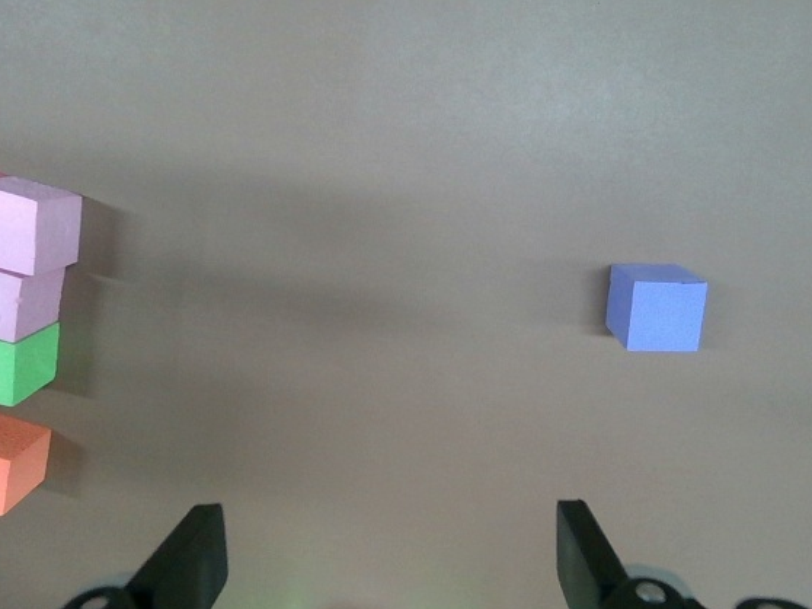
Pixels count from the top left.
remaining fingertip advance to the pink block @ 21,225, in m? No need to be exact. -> 0.29 metres
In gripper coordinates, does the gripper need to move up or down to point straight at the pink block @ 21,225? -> up
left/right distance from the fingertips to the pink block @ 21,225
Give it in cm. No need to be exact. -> 31 centimetres left
